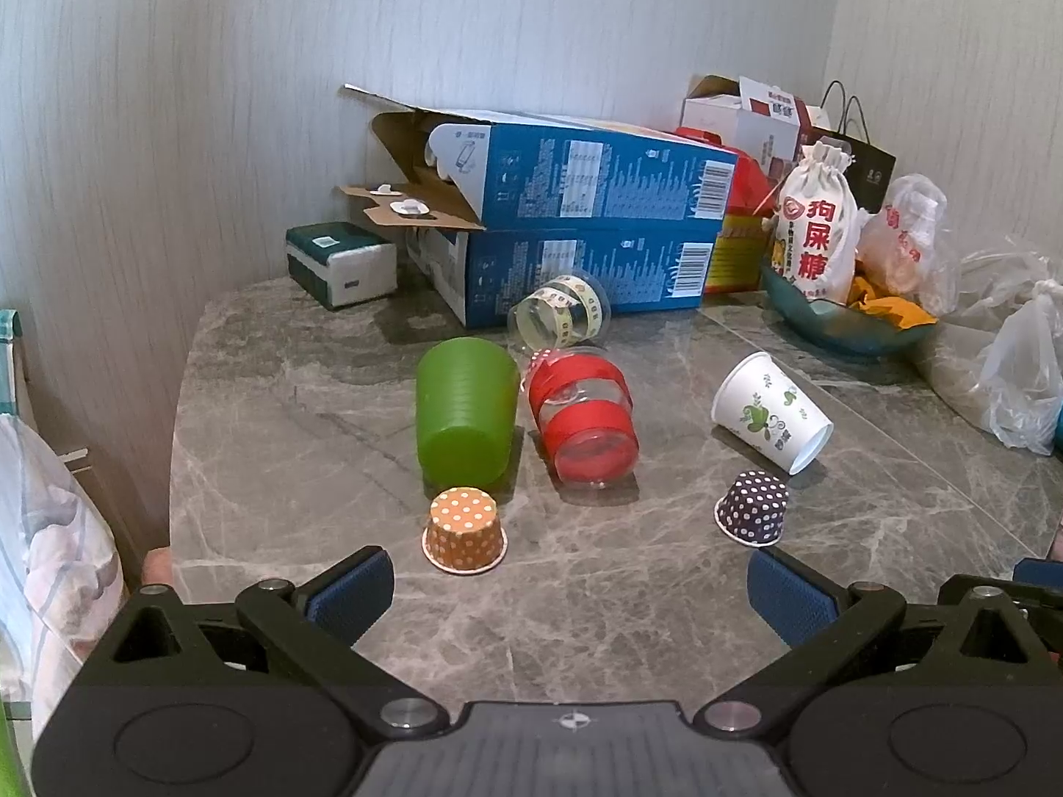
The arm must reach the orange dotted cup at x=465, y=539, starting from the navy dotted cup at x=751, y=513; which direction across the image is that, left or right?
Left
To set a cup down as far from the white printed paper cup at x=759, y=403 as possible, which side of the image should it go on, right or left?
Left
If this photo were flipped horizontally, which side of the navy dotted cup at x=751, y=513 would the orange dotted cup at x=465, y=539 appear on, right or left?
Right
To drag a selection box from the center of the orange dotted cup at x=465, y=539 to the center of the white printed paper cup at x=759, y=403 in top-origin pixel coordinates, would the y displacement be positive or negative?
Negative
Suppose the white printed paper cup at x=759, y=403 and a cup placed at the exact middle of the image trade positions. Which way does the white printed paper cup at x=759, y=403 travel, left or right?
Left
